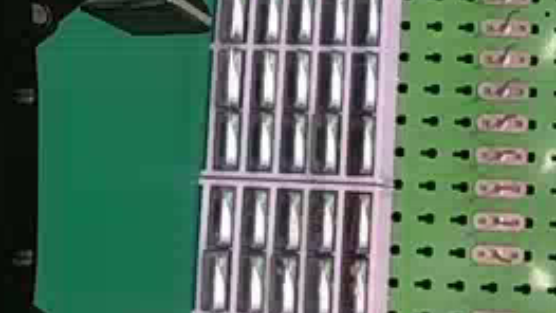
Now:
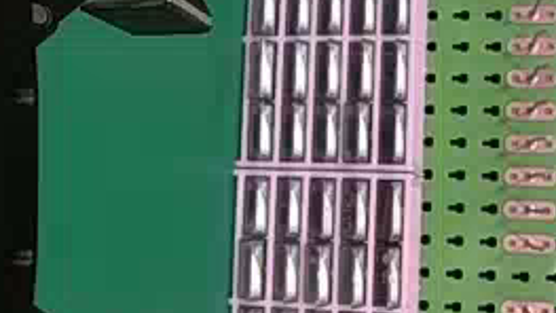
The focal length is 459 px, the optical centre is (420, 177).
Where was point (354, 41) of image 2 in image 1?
[323, 51]
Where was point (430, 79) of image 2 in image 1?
[401, 89]
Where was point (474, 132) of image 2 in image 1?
[445, 143]
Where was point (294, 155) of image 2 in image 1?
[261, 165]
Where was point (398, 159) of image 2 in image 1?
[366, 172]
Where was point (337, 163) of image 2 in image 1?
[304, 175]
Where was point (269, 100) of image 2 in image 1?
[236, 109]
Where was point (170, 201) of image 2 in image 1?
[129, 213]
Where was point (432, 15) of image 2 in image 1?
[405, 26]
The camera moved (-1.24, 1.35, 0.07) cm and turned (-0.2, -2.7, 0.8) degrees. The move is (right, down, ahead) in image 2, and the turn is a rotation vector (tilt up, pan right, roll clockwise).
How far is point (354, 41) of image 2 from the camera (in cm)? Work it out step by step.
In image 1: (323, 51)
Lens distortion: small
Corrected for the turn = (323, 51) rotated by (0.2, 2.7, -0.8) degrees = (344, 52)
Parallax in y = 52 - 41 = 11 px
Pixels from centre = 52 - 177 = -125 px
Depth = (focal length · move down - pixels from centre · move ahead) / parallax = (459 · 1.35 - (-125) · 0.07) / 11 = (619.65 - (-8.75)) / 11 = 628.4 / 11 = 57.1 cm
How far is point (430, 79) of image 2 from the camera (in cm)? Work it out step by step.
In image 1: (401, 89)
Lens distortion: small
Corrected for the turn = (401, 89) rotated by (0.2, 2.7, -0.8) degrees = (421, 88)
Parallax in x = 421 - 430 = -9 px, too small to triangulate
Depth by eye ≈ 71.7 cm
